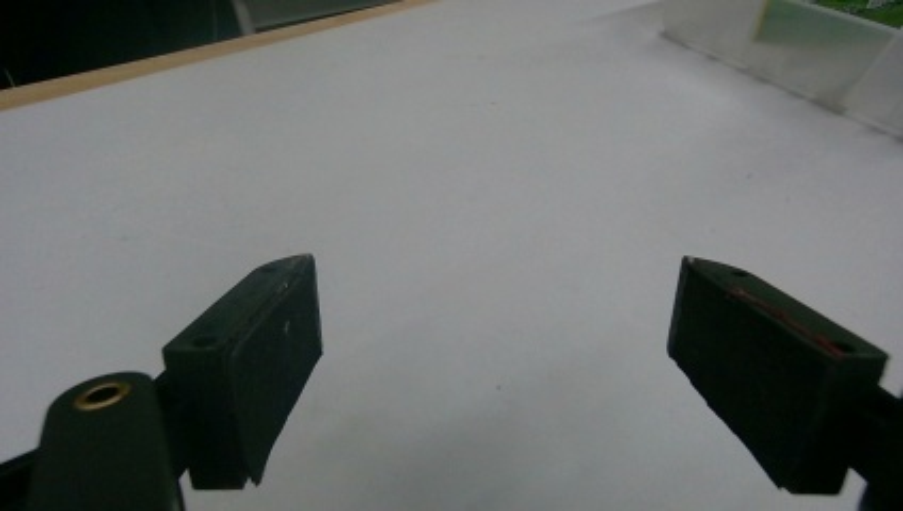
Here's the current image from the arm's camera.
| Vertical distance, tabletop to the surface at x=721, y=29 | 2.2 cm |
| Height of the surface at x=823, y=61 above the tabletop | 2.7 cm |
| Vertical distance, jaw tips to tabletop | 6.6 cm |
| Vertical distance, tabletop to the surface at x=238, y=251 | 0.0 cm |
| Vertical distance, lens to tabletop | 15.4 cm |
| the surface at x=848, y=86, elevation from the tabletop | 1.9 cm |
